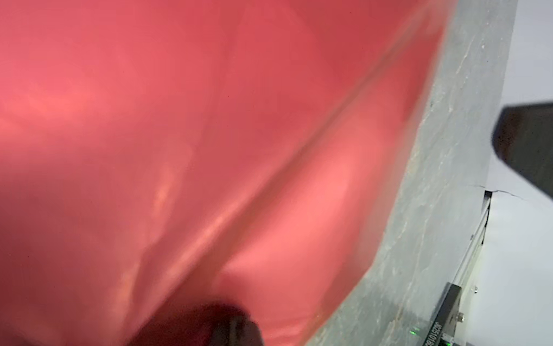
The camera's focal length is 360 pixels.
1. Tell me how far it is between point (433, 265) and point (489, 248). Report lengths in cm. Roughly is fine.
40
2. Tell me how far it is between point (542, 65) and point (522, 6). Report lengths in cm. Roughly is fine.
8
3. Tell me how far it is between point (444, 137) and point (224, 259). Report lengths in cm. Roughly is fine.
23
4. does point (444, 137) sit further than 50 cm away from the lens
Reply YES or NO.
NO.
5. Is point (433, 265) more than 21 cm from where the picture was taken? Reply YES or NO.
YES.
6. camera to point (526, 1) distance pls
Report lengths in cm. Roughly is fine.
51
